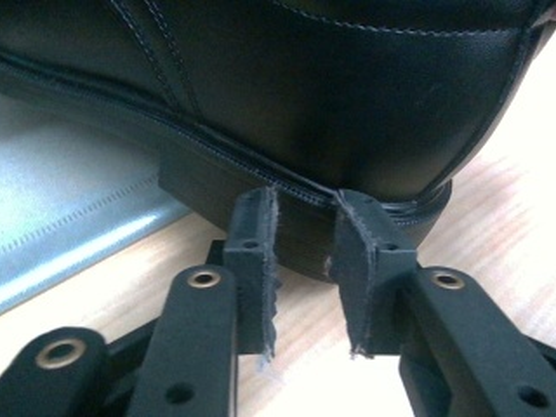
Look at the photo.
- Estimate, in the real 3D scene, the distance from point [336, 376] to point [430, 337]. I need it in cm. Roughly is fine.
- 10 cm.
- dist point [447, 311] to point [61, 56] in cm? Roughly is fine.
- 13 cm.
- How far does point [61, 56] lie from the point of view of this shot in cm? Roughly is fine.
- 12 cm.
- Along the camera's depth axis, how much farther is point [47, 80] than point [447, 311] in cm? Roughly is fine.
- 6 cm.
- What's the camera's distance to point [336, 376] in cm? Roughly is fine.
- 15 cm.
- Guess how far point [311, 92] is from the lens. I need it in cm. Roughly is fine.
- 10 cm.
- In this photo, does point [131, 278] lie less than 33 cm from the point the shot was taken from? Reply YES or NO.
- YES.
- What's the camera's distance to point [430, 337] in cm? Roughly is fine.
- 6 cm.
